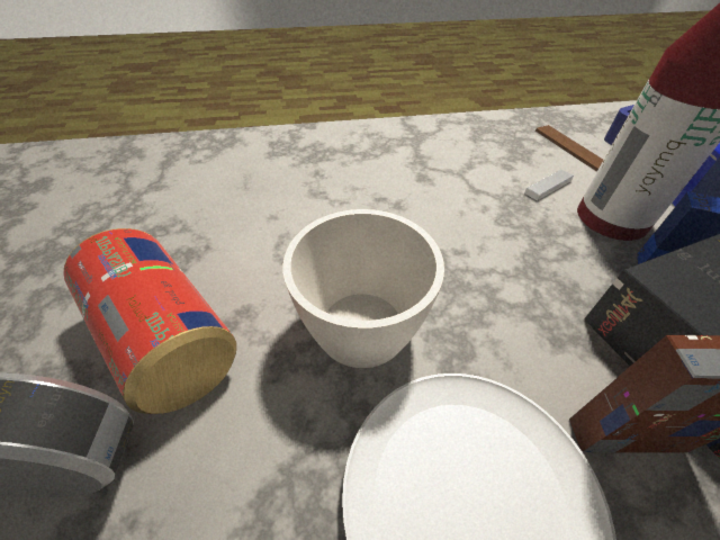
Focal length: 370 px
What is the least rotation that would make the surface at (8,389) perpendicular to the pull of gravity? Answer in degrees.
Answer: roughly 17°
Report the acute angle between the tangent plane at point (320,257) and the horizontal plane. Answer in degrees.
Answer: roughly 80°
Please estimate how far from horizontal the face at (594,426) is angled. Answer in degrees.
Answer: roughly 90°
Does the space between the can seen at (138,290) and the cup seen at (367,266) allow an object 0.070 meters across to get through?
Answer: no
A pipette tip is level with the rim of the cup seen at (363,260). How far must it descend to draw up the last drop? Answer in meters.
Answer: roughly 0.072 meters
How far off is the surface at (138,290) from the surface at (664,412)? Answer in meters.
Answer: roughly 0.285 meters
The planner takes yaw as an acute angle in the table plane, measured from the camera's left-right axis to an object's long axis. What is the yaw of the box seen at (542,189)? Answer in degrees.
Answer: roughly 36°
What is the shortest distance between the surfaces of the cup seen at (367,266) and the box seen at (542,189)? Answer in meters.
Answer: roughly 0.198 meters
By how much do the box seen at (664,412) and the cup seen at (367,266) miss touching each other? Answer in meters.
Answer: roughly 0.100 meters
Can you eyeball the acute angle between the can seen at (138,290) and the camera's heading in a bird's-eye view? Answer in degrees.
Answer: roughly 43°
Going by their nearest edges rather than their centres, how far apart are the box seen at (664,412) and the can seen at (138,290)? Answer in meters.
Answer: roughly 0.216 meters
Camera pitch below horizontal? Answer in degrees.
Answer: roughly 48°
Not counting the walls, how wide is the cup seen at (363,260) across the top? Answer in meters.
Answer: roughly 0.089 meters
